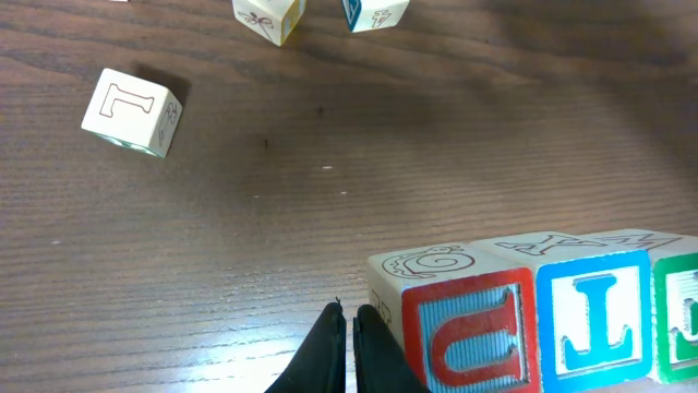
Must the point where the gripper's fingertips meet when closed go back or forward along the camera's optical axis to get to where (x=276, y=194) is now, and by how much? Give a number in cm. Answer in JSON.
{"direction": "forward", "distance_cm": 10.7}

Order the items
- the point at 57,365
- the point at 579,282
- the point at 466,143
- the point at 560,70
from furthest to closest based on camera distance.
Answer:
the point at 560,70 → the point at 466,143 → the point at 57,365 → the point at 579,282

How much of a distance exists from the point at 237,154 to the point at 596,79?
26.2 centimetres

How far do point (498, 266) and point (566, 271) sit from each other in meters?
0.017

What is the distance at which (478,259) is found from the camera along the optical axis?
101mm

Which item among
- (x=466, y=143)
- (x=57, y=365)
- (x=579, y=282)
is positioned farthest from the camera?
(x=466, y=143)

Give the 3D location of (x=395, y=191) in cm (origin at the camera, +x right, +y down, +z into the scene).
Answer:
(2.7, -0.4, 21.8)

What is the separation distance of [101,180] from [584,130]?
31.0 centimetres

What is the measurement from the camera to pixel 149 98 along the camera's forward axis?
164 mm

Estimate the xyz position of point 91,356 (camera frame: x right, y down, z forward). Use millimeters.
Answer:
(-130, 80, 175)

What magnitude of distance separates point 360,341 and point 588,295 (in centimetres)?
6.2

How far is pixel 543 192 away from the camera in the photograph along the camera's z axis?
24.3cm

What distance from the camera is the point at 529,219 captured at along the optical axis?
0.238 metres

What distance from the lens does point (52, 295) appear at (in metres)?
0.174

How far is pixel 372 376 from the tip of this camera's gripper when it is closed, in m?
0.036

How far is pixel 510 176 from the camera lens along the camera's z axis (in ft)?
0.780

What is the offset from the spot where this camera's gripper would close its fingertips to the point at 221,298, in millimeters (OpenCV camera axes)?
(-69, 21, 96)

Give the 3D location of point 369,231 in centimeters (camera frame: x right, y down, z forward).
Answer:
(1.1, 2.1, 21.3)

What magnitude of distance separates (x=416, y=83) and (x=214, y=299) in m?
0.177

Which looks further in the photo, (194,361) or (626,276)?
(194,361)

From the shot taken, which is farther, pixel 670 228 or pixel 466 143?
pixel 670 228

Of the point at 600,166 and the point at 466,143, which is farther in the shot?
the point at 600,166

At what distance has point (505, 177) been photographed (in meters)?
0.237

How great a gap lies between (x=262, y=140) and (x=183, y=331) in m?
0.111

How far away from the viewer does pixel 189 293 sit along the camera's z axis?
18.8 centimetres

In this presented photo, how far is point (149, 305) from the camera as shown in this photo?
18.3cm

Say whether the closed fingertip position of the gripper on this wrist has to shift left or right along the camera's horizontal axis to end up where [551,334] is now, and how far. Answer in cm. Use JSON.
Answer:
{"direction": "right", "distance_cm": 5.2}
